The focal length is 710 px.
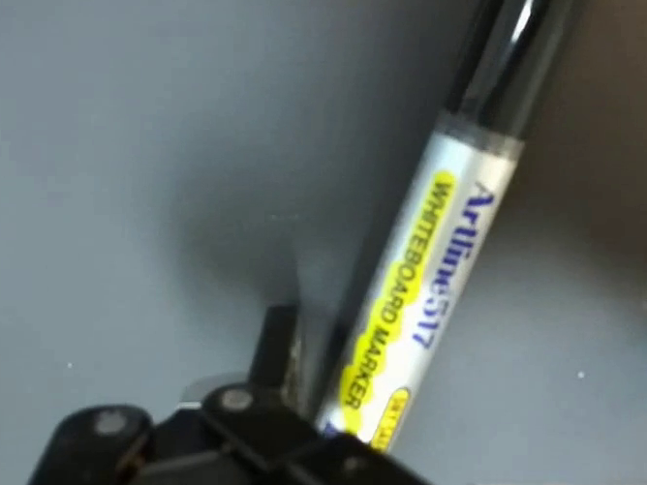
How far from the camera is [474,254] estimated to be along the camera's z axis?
147 millimetres

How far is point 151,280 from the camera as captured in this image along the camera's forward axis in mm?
170

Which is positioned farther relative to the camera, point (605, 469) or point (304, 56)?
point (605, 469)

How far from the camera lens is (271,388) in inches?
4.94

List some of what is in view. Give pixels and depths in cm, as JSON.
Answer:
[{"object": "marker", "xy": [453, 207], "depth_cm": 14.2}]

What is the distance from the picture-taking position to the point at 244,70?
0.153 metres

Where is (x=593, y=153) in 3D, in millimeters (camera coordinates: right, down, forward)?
(58, -19, 150)

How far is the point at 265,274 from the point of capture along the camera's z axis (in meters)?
0.166

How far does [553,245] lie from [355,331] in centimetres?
4.8

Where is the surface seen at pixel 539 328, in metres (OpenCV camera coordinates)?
(0.050, 0.020, 0.163)

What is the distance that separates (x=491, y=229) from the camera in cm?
15.7

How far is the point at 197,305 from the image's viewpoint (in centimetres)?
17.0

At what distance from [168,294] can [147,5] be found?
0.065m

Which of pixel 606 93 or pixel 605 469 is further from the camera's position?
pixel 605 469

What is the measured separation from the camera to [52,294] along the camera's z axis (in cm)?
17.4

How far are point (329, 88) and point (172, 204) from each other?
0.045 meters

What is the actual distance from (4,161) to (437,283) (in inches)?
3.98
